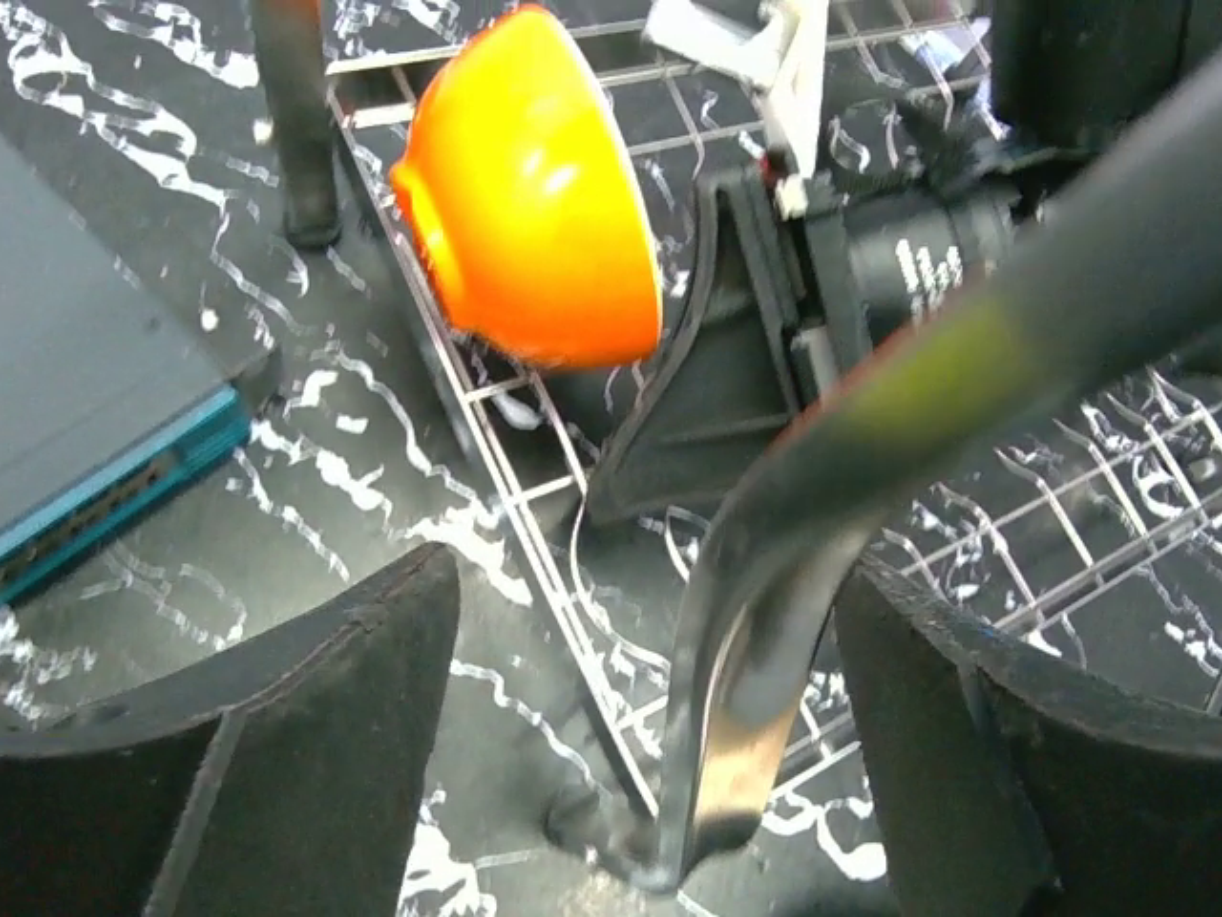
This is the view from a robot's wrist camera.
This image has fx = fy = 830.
Question: Ignore everything else; how wide is the orange bowl near 512,176? No need to be exact.
Answer: 3 inches

Question: Which is the closer of the two, the orange bowl near 512,176 or the dish rack near 1129,478?
Answer: The orange bowl

Question: Could you tell me how long the orange bowl near 512,176 is in the real world? No need to be exact.
Answer: 4 inches

Question: Distance of the orange bowl near 512,176 relative to the dish rack near 1129,478? No need to be exact.
Answer: 15 inches

